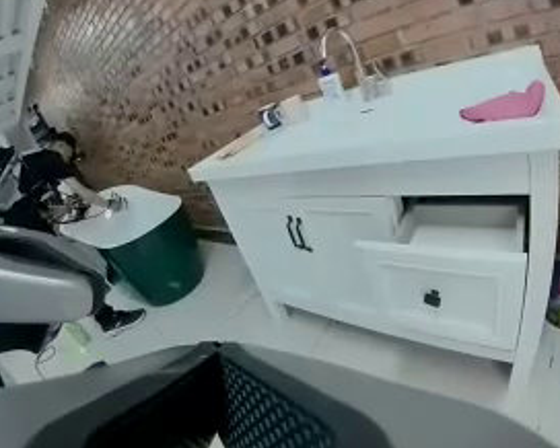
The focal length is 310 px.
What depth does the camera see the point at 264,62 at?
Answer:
1.453 m.
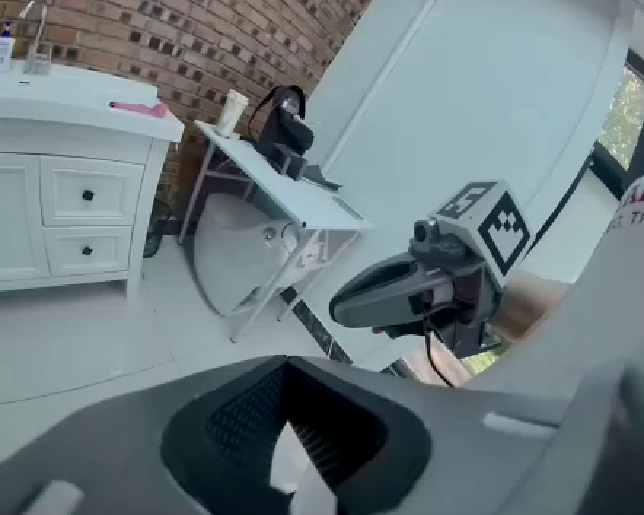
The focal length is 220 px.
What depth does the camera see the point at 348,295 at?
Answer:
0.199 m.
